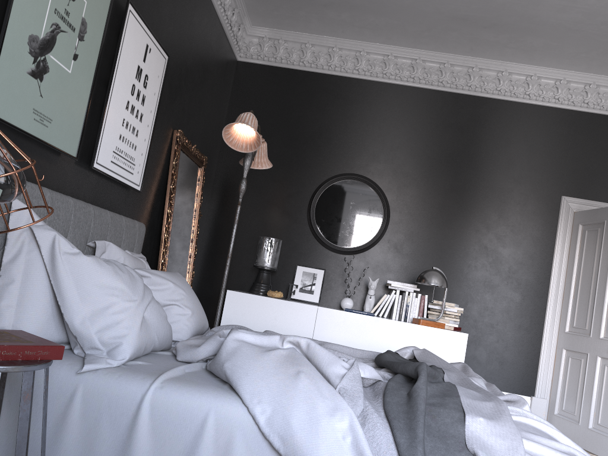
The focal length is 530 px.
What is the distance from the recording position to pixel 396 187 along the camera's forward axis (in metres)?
5.93

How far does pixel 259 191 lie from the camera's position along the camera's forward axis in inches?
237

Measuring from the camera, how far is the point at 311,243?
5921 millimetres

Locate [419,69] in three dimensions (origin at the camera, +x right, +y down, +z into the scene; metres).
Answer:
(1.31, -1.92, 5.98)

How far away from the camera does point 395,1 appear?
5.09 metres

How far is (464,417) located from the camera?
2.00m

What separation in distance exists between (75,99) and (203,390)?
5.82 feet

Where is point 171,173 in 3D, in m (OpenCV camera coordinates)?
(-1.13, -0.56, 4.48)

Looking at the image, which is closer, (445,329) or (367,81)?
(445,329)

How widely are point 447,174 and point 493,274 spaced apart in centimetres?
121

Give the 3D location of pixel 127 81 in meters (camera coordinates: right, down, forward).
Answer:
(-1.15, -1.02, 3.41)

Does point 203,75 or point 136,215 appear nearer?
point 136,215

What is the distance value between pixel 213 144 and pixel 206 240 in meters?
1.08

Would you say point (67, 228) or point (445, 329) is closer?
point (67, 228)

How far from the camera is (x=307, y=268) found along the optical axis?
5.87 m

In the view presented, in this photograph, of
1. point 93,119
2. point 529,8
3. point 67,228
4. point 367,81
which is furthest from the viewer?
point 367,81

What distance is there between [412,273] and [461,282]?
530 millimetres

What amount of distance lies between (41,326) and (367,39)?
4.90 metres

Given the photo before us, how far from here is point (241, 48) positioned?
6079 mm

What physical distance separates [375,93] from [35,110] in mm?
4249

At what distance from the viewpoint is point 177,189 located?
4.70 meters

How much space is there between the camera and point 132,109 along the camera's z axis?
11.7 ft

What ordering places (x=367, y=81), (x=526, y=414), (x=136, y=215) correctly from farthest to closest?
(x=367, y=81)
(x=136, y=215)
(x=526, y=414)
